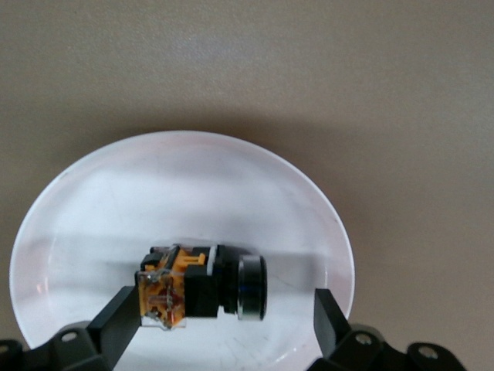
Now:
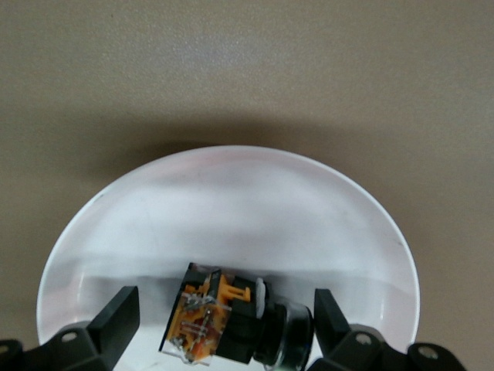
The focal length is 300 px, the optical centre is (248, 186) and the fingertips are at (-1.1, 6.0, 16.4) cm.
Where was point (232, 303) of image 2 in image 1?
[185, 269]
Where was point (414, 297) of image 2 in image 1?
[350, 269]
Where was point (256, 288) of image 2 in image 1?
[209, 252]
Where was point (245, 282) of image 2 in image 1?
[201, 249]
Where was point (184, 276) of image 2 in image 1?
[144, 257]
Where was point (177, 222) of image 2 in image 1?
[139, 201]
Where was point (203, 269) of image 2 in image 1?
[163, 249]
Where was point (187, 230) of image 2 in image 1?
[149, 208]
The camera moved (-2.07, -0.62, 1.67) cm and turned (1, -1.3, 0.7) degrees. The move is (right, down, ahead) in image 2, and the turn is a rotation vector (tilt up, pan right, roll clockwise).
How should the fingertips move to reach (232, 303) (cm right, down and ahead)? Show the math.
In image 1: (185, 269)
Lens distortion: small
Corrected for the turn = (185, 269) rotated by (-1, 1.3, -0.7) degrees = (193, 275)
Shift in x = 193 - 232 = -39 px
Pixels from centre = 193 - 248 = -55 px
Depth = (focal length * move right - pixels from centre * move ahead) / shift = (300 * (-2.07) - (-55) * 1.67) / (-39) = (-621 - (-91.85)) / (-39) = -529.15 / (-39) = 13.6 cm
Right of the camera = (x - centre x) * depth / focal length = (232 - 248) * 13.6 / 300 = -0.7 cm
Down from the camera = (y - centre y) * depth / focal length = (303 - 186) * 13.6 / 300 = 5.3 cm
Offset = (right, down, depth) - fingertips = (-0.7, 5.3, 13.6) - (-1.1, 6.0, 16.4) = (0.4, -0.7, -2.8) cm
If I closed now, would that point be between the fingertips? maybe
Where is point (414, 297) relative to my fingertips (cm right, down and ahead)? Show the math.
In image 1: (350, 269)
Lens distortion: small
Corrected for the turn = (350, 269) rotated by (-1, 1.3, -0.7) degrees = (359, 274)
Shift in x = 359 - 414 = -55 px
Pixels from centre = 359 - 248 = 111 px
Depth = (focal length * move right - pixels from centre * move ahead) / shift = (300 * (-2.07) - 111 * 1.67) / (-55) = (-621 - 185.37) / (-55) = -806.37 / (-55) = 14.7 cm
Right of the camera = (x - centre x) * depth / focal length = (414 - 248) * 14.7 / 300 = 8.1 cm
Down from the camera = (y - centre y) * depth / focal length = (297 - 186) * 14.7 / 300 = 5.4 cm
Offset = (right, down, depth) - fingertips = (8.1, 5.4, 14.7) - (-1.1, 6.0, 16.4) = (9.2, -0.6, -1.7) cm
If I closed now, would that point be between the fingertips? no
